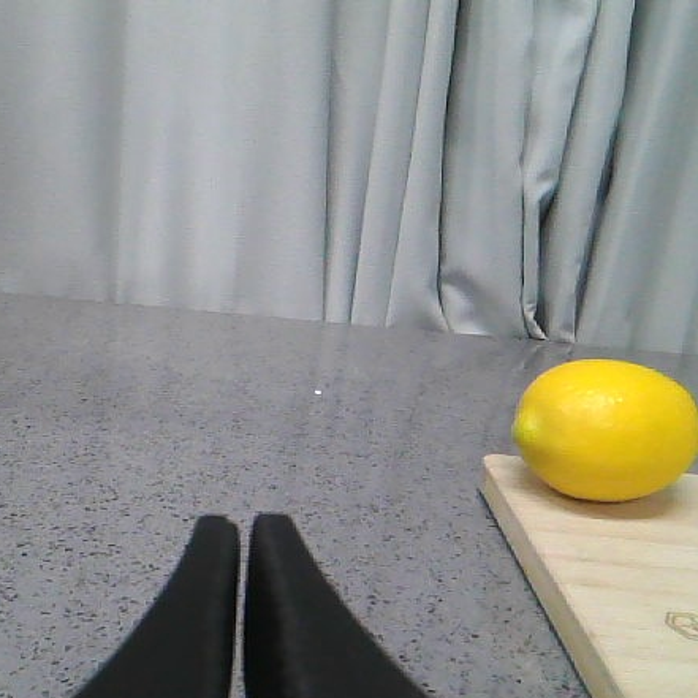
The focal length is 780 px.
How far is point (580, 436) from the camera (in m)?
0.336
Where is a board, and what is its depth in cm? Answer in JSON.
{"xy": [641, 581], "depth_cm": 30.0}
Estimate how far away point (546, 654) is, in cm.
28.1
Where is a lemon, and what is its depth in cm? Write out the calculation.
Pixel: (605, 428)
Edge pixels: (606, 360), (606, 500)
Size in the image = 500 - 360 = 140 px
True size ≈ 6.4 cm
Depth = focal length · true size / size in the image = 780 · 6.4 / 140 = 35.7 cm
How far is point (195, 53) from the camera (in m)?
0.675
